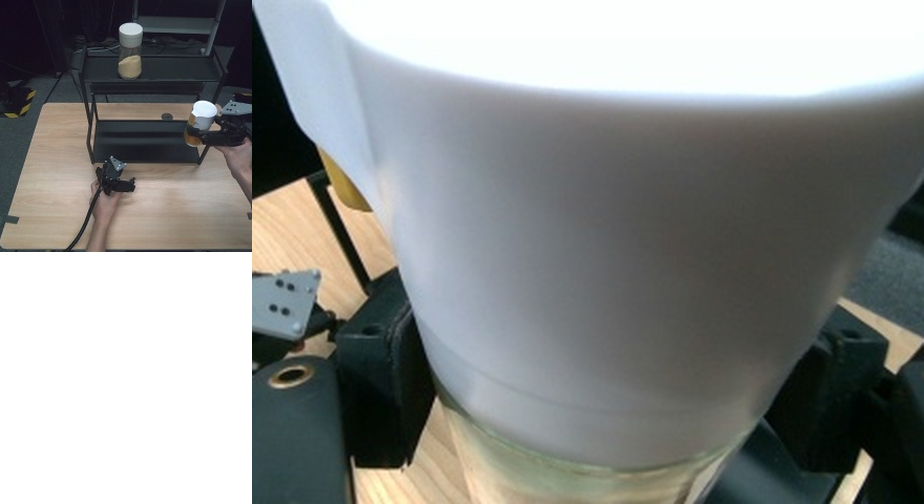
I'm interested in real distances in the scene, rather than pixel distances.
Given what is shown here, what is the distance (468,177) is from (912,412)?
65mm

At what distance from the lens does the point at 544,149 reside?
0.04 m

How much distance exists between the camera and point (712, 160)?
37 mm

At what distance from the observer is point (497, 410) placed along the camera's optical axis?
6.6cm

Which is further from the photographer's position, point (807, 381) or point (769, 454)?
point (769, 454)

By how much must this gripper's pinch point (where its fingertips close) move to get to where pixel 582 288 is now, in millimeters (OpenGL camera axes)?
(1, 3, 67)

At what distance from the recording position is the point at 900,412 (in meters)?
0.07

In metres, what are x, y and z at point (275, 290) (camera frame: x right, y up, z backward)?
(-0.183, -0.023, -0.251)

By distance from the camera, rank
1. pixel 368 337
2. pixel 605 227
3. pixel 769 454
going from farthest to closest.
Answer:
pixel 769 454 → pixel 368 337 → pixel 605 227

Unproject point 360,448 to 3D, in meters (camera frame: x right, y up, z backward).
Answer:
(-0.037, -0.032, -0.071)

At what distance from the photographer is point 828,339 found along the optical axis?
75mm

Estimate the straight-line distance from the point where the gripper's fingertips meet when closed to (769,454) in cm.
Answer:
25.2

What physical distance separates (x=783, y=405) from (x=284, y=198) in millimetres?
581

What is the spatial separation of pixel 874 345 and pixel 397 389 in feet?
0.24

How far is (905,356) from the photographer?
0.37 metres

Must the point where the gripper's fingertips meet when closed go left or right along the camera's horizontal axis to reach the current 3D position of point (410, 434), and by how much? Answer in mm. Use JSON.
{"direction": "left", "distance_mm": 28}

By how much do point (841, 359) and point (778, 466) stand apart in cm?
26.2

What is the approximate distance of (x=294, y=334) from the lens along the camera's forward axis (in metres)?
0.25

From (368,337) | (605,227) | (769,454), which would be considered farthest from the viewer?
(769,454)

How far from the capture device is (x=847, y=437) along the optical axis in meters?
0.08

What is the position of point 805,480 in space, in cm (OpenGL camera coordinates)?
(13.1, -13.9, -28.9)

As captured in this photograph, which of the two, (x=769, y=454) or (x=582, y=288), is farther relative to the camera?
(x=769, y=454)

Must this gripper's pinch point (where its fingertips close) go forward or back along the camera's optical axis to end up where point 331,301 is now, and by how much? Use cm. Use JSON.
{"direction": "forward", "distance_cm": 28.4}

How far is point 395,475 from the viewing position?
0.29 m

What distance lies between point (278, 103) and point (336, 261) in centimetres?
85.0

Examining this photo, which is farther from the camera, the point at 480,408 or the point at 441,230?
the point at 480,408
